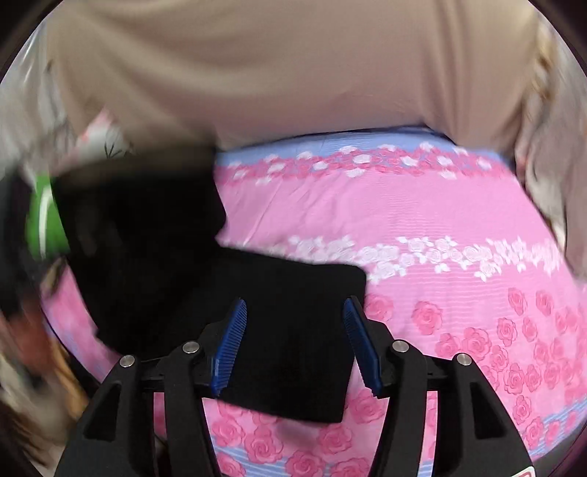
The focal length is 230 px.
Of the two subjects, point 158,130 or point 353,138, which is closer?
point 353,138

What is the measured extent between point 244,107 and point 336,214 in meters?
0.40

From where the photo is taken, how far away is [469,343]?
0.481 ft

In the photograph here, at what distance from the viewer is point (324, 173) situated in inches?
15.27

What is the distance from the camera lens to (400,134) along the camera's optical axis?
46.4 centimetres

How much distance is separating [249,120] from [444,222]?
514 mm

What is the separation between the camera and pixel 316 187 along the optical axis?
13.99 inches

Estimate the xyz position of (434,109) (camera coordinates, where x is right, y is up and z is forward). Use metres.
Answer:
(0.313, 0.310, 0.382)

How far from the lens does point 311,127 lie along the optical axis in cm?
53.0

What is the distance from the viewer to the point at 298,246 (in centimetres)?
27.5

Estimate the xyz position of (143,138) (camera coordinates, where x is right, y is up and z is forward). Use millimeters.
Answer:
(-572, 392, 627)

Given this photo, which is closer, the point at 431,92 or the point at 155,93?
the point at 431,92

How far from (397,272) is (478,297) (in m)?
0.09

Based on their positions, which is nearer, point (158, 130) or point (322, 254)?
point (322, 254)

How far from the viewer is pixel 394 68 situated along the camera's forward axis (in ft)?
1.13

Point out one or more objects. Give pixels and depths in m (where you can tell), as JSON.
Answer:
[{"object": "beige curtain", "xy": [294, 73], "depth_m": 0.391}, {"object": "green cushion", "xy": [44, 220]}, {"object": "pants", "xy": [294, 330]}]

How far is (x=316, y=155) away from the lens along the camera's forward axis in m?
0.45

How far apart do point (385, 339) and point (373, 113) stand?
54.8 centimetres
